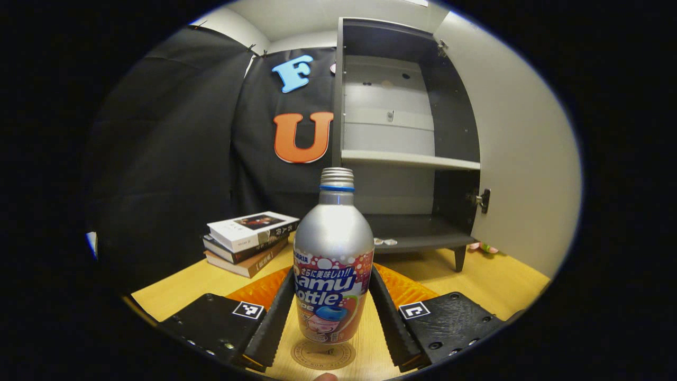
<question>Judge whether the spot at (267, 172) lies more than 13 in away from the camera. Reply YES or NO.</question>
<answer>YES</answer>
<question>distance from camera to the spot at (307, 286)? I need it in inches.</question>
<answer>3.7 in</answer>
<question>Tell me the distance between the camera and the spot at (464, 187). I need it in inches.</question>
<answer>14.0 in</answer>
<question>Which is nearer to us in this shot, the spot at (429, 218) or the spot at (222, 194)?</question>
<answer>the spot at (429, 218)</answer>
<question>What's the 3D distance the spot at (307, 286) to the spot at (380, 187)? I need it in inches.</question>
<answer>18.8 in</answer>
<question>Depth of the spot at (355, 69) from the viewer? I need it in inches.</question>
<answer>20.2 in</answer>
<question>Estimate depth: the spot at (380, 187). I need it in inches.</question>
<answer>21.1 in</answer>
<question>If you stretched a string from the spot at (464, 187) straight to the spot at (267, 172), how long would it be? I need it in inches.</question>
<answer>30.1 in</answer>
